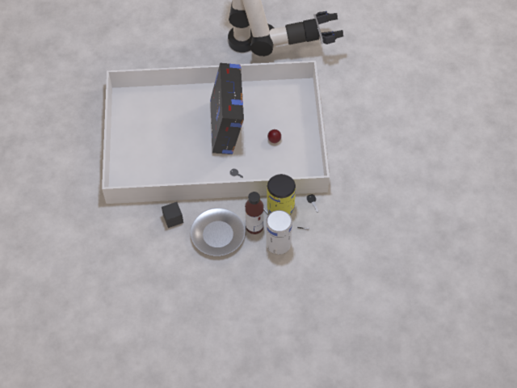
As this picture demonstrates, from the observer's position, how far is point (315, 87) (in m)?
2.596

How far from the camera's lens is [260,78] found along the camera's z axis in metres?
2.647

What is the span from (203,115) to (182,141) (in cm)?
10.5

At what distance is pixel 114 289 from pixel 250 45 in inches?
33.85

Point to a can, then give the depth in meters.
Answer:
(279, 232), 2.252 meters

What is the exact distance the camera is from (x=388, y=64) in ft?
8.816

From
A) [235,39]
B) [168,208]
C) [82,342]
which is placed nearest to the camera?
[82,342]

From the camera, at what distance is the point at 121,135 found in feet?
8.379

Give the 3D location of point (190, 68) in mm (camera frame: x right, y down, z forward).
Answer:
(-196, -360, 2588)

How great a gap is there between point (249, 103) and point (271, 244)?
1.625 ft

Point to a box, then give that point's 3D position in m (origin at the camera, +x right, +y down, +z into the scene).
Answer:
(226, 108), at (-0.084, -0.225, 2.388)

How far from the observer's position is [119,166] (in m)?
2.499

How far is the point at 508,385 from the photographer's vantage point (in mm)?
2164

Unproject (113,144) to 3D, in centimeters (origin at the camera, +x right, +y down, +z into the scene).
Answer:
(-40.7, -14.0, 253.8)

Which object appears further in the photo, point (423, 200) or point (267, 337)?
point (423, 200)

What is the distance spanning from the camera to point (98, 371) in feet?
7.183

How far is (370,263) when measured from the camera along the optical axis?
2339 mm

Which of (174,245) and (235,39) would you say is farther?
(235,39)

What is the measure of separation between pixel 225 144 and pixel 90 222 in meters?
0.420
